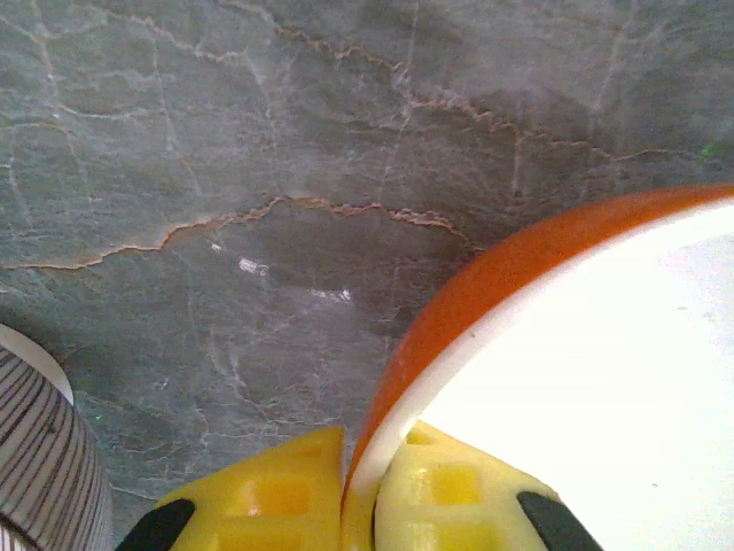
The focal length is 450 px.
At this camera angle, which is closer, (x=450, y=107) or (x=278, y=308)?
(x=450, y=107)

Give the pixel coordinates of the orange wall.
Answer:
(459, 297)

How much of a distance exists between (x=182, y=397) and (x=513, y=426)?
0.095 metres

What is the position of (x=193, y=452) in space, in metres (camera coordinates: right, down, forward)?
(-0.054, 0.057, 0.144)

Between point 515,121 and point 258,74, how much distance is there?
0.057 m

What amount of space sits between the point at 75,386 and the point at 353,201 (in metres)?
0.098

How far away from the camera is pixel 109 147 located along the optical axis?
100mm

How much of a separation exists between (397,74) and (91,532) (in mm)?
112

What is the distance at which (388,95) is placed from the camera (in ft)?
0.320

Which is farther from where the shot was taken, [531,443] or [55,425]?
[531,443]

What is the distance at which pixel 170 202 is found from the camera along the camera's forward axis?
0.350 feet

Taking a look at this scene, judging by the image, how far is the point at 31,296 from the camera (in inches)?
4.59

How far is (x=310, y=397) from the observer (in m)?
0.136

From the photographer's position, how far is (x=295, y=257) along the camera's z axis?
4.50 inches

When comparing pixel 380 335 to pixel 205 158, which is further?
pixel 380 335

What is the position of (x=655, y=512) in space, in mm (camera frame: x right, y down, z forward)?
(84, 68, 128)

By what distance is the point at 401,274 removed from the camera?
0.386ft

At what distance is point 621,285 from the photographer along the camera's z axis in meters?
0.109
